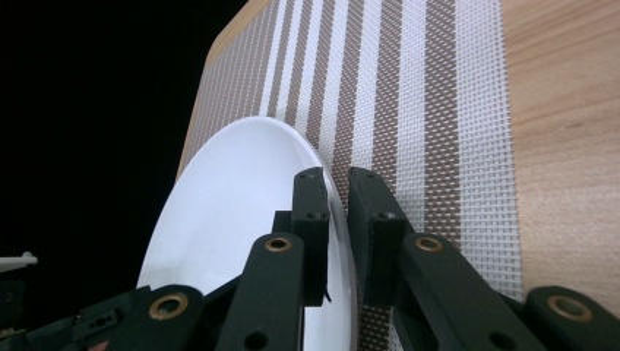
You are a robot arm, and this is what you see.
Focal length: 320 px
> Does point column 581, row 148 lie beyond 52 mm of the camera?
Yes.
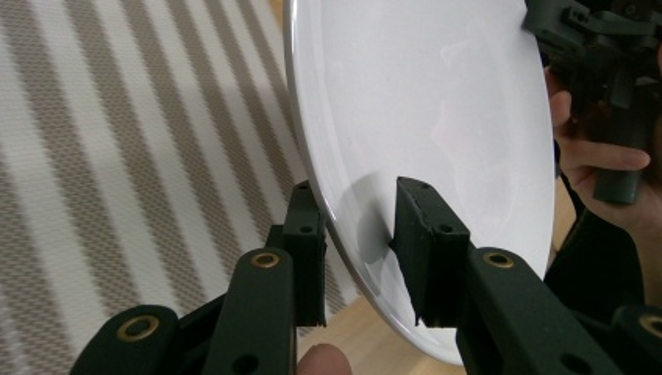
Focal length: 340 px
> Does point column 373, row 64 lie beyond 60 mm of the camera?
Yes.
